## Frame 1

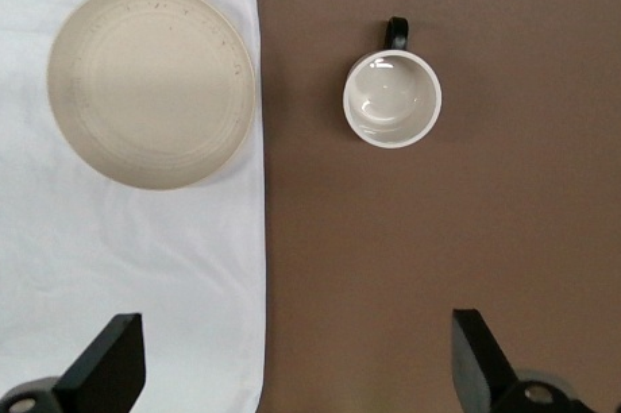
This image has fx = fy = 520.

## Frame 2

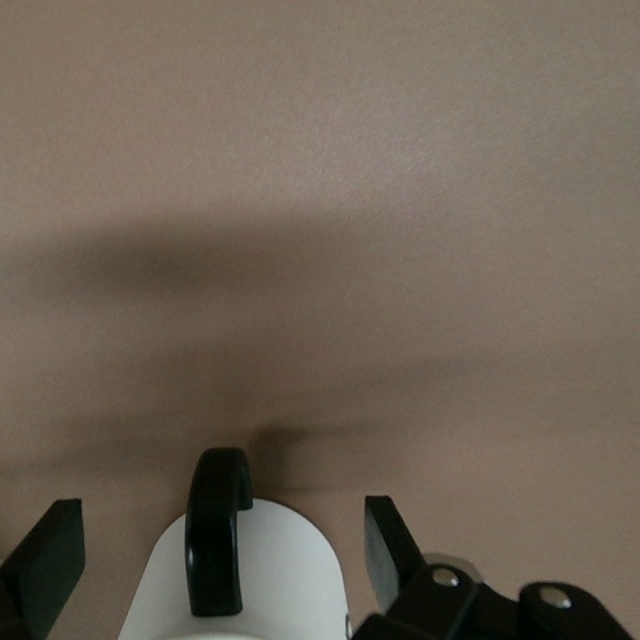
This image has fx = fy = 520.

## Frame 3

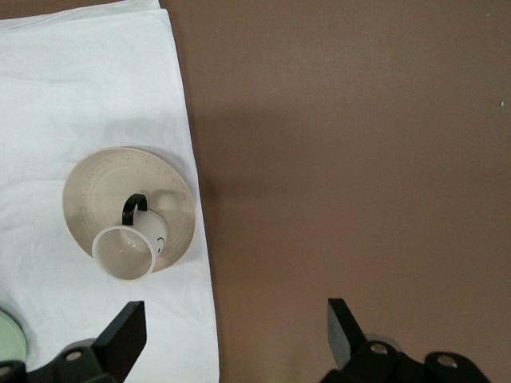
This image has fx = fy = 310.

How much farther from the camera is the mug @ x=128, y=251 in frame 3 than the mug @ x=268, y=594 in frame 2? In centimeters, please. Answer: 37
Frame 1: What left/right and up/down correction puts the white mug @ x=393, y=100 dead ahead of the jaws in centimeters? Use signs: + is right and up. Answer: [+8, +4]
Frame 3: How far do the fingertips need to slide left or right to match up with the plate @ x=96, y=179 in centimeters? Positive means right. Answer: -26
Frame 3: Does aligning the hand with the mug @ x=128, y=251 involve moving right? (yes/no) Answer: No.
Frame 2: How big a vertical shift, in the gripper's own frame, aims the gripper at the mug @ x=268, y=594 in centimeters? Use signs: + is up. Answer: -3
